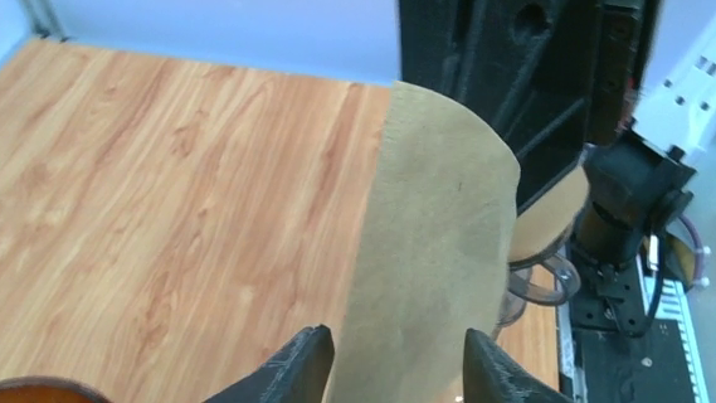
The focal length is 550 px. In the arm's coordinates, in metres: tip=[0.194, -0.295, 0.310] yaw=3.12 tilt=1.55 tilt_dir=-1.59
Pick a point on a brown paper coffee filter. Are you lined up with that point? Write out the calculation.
Brown paper coffee filter: pixel (439, 218)
Spot straight below the gripper: (390, 340)
Gap right in the picture ≈ 0.011 m
Gap up in the picture ≈ 0.006 m
Picture right, in the arm's axes = (cos(yaw), sin(yaw)) = (cos(3.12), sin(3.12)) = (-1.000, 0.022)
Picture up, in the arm's axes = (-sin(yaw), cos(yaw)) = (-0.022, -1.000)
Move = gap right × picture right + gap up × picture up = 0.011 × (-1.000, 0.022) + 0.006 × (-0.022, -1.000) = (-0.011, -0.006) m
Target = tip + move = (0.194, -0.295) + (-0.011, -0.006) = (0.183, -0.301) m
Length of the move = √((-0.011)² + (-0.006)²) = 0.013 m
Lined up (within 0.02 m)? 0.013 < 0.02, so yes
